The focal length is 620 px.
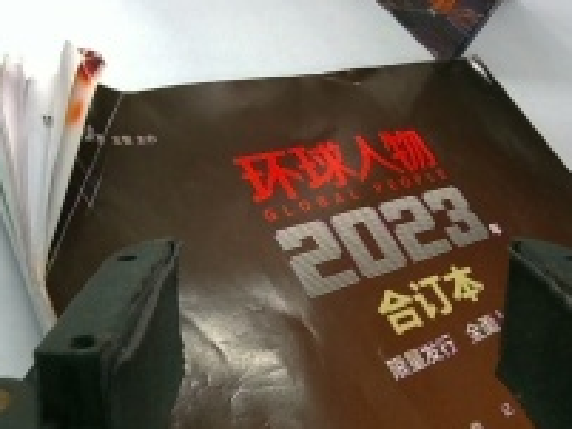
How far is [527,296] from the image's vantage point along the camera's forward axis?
0.298ft

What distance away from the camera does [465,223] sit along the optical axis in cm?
21.2

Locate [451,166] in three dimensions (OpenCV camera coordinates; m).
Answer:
(0.061, -0.018, 0.228)

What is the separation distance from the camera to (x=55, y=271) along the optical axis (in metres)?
0.142

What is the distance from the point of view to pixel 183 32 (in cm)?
22.7

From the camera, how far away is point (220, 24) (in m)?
0.239

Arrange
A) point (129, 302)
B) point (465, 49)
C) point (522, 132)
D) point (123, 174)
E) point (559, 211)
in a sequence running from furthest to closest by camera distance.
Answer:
point (465, 49) > point (522, 132) > point (559, 211) > point (123, 174) > point (129, 302)

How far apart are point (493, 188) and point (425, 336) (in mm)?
78

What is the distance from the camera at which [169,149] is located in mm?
182

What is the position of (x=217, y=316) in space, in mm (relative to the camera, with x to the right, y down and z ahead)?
(-17, 26, 156)

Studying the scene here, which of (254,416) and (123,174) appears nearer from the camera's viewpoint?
(254,416)

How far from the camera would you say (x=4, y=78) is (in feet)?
0.491

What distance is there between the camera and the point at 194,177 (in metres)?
0.179

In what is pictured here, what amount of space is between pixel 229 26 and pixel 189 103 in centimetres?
5.8

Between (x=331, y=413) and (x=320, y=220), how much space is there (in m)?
0.060

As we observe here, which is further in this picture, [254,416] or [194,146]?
[194,146]

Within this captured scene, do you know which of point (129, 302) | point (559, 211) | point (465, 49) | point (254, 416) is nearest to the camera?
point (129, 302)

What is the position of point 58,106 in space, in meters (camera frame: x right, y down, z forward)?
(-0.054, -0.026, 0.149)

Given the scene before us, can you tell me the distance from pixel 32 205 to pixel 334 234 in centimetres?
8.6

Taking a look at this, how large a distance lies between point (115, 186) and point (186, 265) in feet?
0.096

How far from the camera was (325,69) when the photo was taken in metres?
0.245

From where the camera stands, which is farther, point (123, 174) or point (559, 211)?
point (559, 211)

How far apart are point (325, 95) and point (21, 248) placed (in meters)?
0.124
